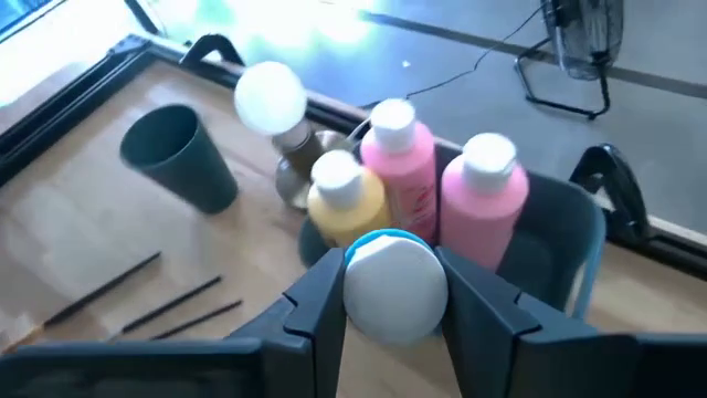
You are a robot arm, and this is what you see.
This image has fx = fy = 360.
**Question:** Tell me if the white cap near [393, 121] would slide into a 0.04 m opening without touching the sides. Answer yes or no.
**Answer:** Yes.

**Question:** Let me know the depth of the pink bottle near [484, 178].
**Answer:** Approximately 0.192 m.

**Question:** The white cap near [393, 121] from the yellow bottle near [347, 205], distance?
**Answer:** 0.057 m or so.

